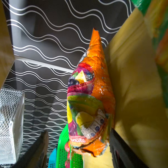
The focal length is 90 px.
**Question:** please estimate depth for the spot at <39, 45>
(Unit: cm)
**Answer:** around 23.5cm

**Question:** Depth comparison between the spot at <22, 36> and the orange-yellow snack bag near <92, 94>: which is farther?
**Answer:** the spot at <22, 36>

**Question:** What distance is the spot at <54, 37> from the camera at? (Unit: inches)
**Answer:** around 9.0in

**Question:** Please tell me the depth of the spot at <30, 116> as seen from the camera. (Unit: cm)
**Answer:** around 45.4cm

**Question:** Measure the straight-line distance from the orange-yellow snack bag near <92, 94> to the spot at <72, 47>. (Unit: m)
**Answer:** around 0.175m

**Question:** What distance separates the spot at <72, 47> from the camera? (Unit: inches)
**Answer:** around 9.8in

